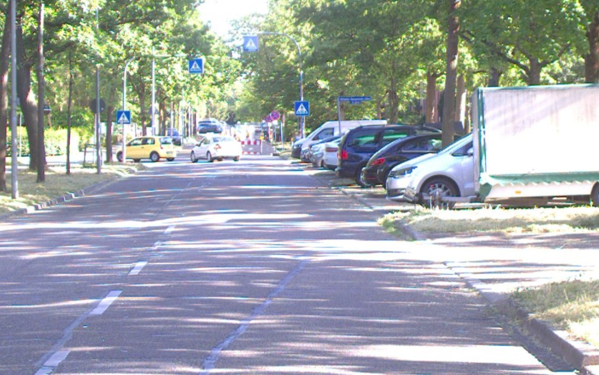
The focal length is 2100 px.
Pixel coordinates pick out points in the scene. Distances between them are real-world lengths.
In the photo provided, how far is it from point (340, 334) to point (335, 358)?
175cm

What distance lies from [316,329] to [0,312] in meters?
3.59

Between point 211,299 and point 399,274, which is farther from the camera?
point 399,274

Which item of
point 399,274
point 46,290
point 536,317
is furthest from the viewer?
point 399,274

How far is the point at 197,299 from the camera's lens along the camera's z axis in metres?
19.6

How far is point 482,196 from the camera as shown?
37386mm

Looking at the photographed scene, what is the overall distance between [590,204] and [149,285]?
618 inches

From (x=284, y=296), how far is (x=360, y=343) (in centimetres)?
452

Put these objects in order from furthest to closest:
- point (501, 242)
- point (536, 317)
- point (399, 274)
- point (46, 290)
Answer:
1. point (501, 242)
2. point (399, 274)
3. point (46, 290)
4. point (536, 317)

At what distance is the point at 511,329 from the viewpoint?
17.1 m

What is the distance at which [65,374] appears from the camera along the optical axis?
533 inches

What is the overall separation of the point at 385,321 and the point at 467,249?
9.94 meters

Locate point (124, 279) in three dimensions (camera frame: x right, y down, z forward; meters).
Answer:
(-1.89, 0.98, 22.59)

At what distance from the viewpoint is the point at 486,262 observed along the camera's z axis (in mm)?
25376

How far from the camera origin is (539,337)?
16614 mm

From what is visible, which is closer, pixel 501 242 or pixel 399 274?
pixel 399 274

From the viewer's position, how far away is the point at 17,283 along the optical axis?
22.3 metres

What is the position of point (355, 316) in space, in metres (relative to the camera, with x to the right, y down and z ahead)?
(0.48, 1.10, 17.95)

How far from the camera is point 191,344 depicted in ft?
50.1

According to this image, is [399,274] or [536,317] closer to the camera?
[536,317]

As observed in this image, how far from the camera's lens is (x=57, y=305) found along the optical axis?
19136mm

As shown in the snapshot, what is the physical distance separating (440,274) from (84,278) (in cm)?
397

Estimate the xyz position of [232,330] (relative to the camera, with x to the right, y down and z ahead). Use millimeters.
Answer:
(-523, 1110, 16423)
